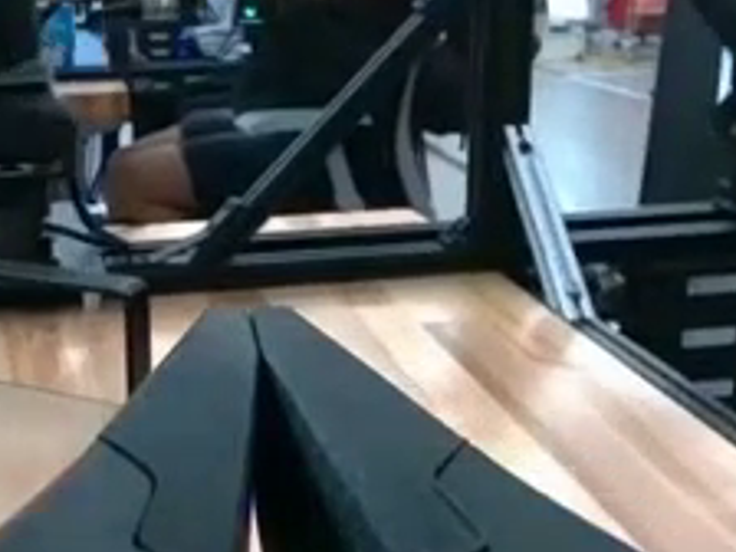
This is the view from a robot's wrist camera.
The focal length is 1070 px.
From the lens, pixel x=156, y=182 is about 2.054 metres away.
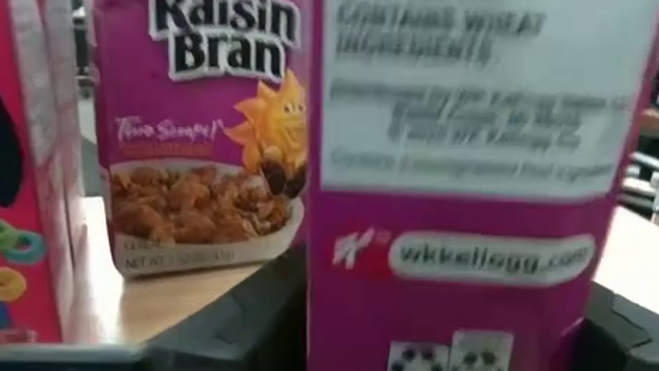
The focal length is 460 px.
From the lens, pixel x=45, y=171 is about 0.112 metres away.
